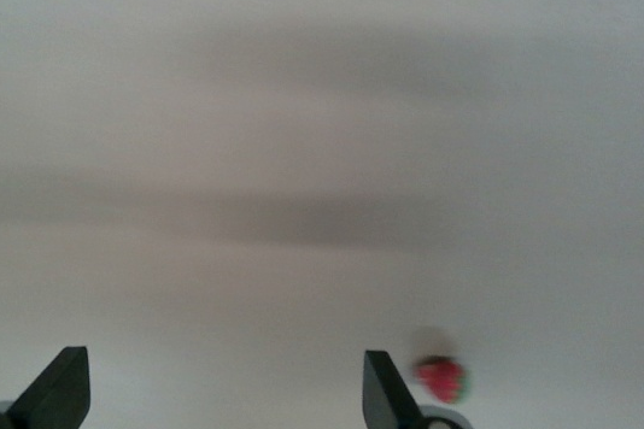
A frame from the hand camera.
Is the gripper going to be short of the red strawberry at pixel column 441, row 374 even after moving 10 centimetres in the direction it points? yep
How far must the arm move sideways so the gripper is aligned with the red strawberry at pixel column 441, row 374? right: 14.4 centimetres
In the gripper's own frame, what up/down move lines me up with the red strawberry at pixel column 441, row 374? down: 9.5 centimetres
